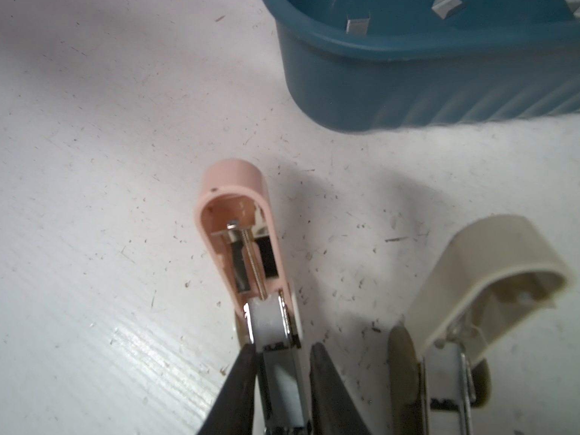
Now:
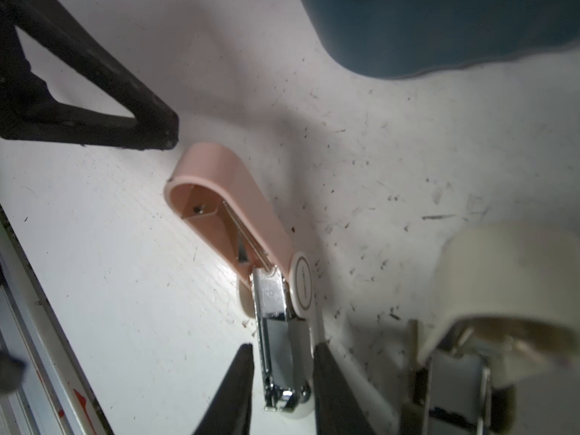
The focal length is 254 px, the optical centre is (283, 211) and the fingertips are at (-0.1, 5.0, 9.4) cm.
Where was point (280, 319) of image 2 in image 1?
[278, 348]
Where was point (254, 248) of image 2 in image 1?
[256, 272]
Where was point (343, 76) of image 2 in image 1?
[308, 126]
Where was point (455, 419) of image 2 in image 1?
[445, 405]
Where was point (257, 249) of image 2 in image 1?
[261, 271]
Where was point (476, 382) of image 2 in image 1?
[457, 365]
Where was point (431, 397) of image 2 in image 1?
[428, 389]
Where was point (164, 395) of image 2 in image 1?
out of view
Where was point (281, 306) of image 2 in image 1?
[281, 334]
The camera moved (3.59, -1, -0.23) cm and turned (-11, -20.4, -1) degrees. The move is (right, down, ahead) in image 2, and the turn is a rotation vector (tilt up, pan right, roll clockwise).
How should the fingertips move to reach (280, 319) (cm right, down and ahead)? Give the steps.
Same point in image 1: (278, 348)
Lens distortion: small
Without the rotation = (278, 348) rotated by (11, 20.4, 1) degrees = (367, 296)
Disparity in x = 367 − 280 = 87 px
Pixels from centre = 367 − 283 = 84 px
Depth = (focal length × move right − pixels from centre × move ahead) / disparity = (254 × 3.59 − 84 × (-0.23)) / 87 = (911.86 − (-19.32)) / 87 = 931.18 / 87 = 10.7 cm
Right of the camera ≈ -0.1 cm
Down from the camera ≈ 4.3 cm
From the fingertips = (right, down, depth) − fingertips = (-0.1, 4.3, 10.7) − (-0.1, 5.0, 9.4) = (0.0, -0.7, 1.3) cm
Between the fingers? maybe
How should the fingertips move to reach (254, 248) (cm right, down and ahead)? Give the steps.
Same point in image 1: (256, 272)
Lens distortion: small
Without the rotation = (256, 272) rotated by (11, 20.4, 1) degrees = (347, 223)
Disparity in x = 347 − 254 = 93 px
Pixels from centre = 347 − 283 = 64 px
Depth = (focal length × move right − pixels from centre × move ahead) / disparity = (254 × 3.59 − 64 × (-0.23)) / 93 = (911.86 − (-14.72)) / 93 = 926.58 / 93 = 10.0 cm
Right of the camera = (x − centre x) × depth / focal length = (254 − 283) × 10.0 / 254 = -1.1 cm
Down from the camera = (y − centre y) × depth / focal length = (248 − 211) × 10.0 / 254 = 1.5 cm
From the fingertips = (right, down, depth) − fingertips = (-1.1, 1.5, 10.0) − (-0.1, 5.0, 9.4) = (-1.0, -3.5, 0.6) cm
Between the fingers? no
